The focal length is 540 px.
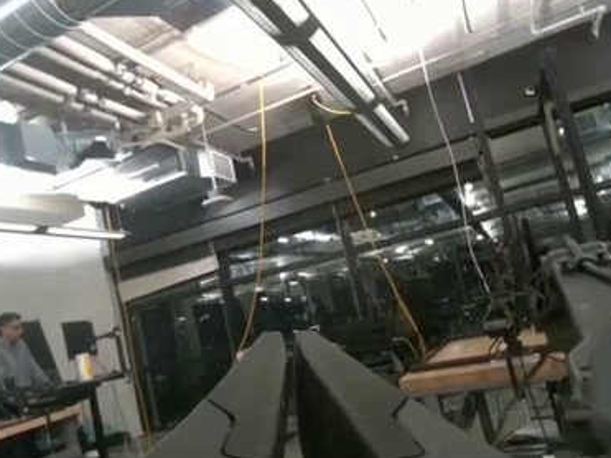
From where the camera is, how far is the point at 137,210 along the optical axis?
5328mm

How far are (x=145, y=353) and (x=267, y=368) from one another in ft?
17.691

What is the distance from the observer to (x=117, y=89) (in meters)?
3.578

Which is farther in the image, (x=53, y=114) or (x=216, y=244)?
(x=216, y=244)

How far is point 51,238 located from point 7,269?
563 mm

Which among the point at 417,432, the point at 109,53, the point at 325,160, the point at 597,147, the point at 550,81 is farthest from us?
the point at 325,160

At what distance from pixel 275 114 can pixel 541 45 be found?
2041 mm

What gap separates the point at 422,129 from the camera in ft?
14.577

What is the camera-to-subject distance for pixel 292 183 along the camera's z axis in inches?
190.35

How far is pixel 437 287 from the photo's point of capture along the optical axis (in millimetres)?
4150

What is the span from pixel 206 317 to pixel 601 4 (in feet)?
12.757

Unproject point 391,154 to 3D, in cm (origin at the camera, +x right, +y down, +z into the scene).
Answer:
(68.8, -61.1, 452.7)

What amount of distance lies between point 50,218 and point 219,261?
5.289 ft

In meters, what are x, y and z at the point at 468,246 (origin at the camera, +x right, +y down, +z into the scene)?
(1.221, 0.136, 4.207)

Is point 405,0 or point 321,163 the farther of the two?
point 321,163

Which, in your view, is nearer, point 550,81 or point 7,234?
point 550,81

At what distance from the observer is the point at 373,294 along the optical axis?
174.72 inches

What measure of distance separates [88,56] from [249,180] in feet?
6.727

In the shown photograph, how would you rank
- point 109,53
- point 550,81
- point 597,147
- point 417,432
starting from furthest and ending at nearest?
point 597,147 → point 109,53 → point 550,81 → point 417,432

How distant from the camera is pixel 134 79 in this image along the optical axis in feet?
11.586

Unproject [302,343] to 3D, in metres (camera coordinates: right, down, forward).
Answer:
(-0.001, 0.021, 0.099)

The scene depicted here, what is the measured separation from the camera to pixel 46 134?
368.1 cm

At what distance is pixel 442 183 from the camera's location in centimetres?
435.3
